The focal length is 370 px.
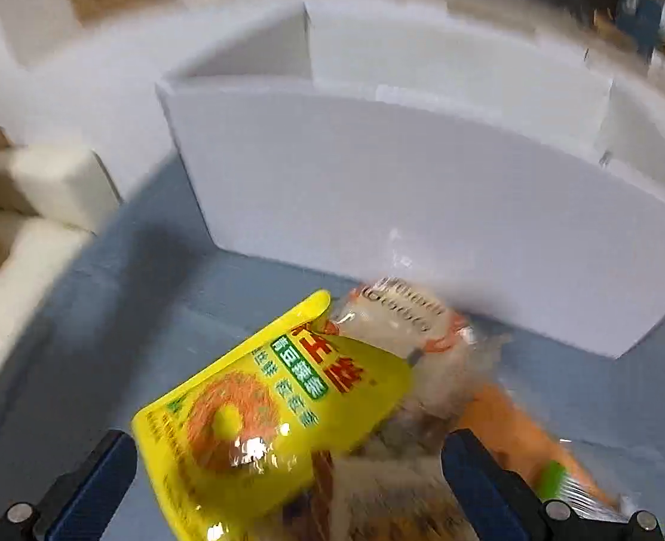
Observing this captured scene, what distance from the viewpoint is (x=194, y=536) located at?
11.8 cm

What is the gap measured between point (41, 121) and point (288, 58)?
0.684 meters

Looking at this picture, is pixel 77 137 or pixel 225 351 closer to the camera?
pixel 225 351

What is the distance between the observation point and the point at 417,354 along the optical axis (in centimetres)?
17.2

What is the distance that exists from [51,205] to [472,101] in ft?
2.692

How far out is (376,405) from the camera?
0.468ft

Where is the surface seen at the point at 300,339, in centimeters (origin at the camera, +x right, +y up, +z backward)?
(-1.4, -3.1, -16.1)

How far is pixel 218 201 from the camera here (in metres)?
0.203

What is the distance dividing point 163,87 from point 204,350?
14.3cm

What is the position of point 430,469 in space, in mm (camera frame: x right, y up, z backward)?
(40, -73, -122)

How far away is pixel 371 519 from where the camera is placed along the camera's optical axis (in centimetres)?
10.9

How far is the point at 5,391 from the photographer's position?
170 millimetres

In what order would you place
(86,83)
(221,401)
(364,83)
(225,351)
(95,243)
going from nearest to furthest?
(221,401) < (225,351) < (95,243) < (364,83) < (86,83)

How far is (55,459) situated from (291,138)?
0.709ft

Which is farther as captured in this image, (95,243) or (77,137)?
(77,137)

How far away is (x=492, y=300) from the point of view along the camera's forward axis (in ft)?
0.628

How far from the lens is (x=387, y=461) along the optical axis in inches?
4.91

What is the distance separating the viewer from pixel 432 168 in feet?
0.470

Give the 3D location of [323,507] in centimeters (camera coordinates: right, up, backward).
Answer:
(-0.1, -9.0, -11.9)

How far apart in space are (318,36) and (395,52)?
0.070 meters

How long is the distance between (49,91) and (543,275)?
0.810 metres

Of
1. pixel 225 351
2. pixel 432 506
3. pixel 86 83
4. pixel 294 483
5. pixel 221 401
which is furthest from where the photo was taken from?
pixel 86 83

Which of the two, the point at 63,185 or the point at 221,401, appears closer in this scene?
the point at 221,401
